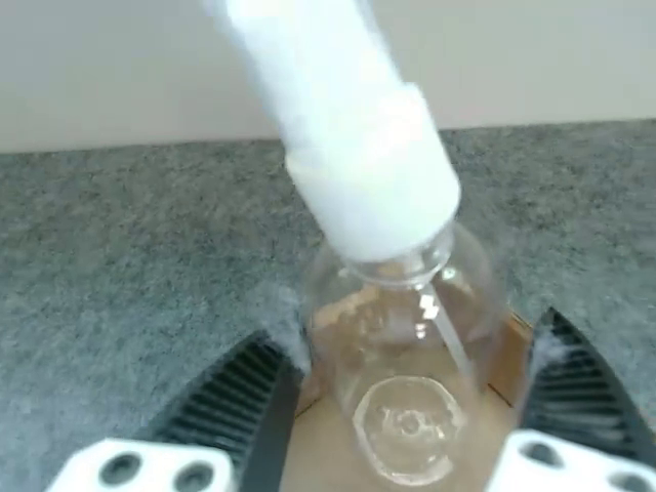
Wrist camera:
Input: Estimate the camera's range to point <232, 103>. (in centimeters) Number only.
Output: 26.8
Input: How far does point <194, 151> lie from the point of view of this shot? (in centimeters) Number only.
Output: 28.3
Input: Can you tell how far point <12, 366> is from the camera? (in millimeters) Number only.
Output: 206
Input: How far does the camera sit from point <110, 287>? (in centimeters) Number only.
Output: 22.5
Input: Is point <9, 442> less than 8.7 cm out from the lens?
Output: No
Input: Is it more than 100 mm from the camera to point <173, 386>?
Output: Yes
